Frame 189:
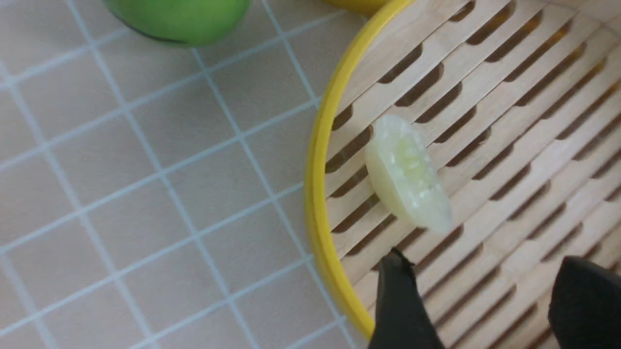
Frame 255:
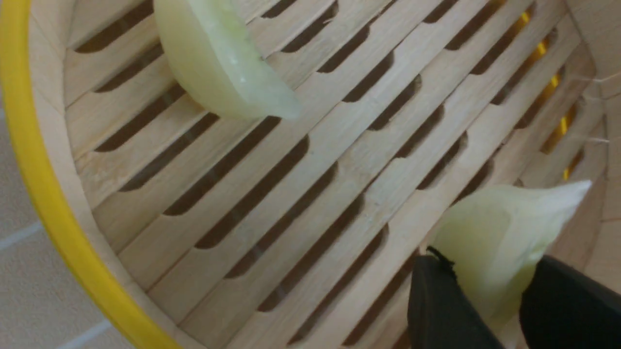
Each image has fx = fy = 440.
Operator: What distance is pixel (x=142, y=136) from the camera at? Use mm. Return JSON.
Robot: {"answer_mm": 141}
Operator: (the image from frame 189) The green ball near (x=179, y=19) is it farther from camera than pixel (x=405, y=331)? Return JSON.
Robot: {"answer": true}
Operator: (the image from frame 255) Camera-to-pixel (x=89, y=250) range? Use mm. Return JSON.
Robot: {"answer_mm": 98}
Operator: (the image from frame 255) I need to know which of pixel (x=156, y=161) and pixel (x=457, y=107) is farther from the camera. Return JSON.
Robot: {"answer": "pixel (x=457, y=107)"}
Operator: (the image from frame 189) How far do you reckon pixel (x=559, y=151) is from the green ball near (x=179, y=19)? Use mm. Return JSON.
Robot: {"answer_mm": 196}
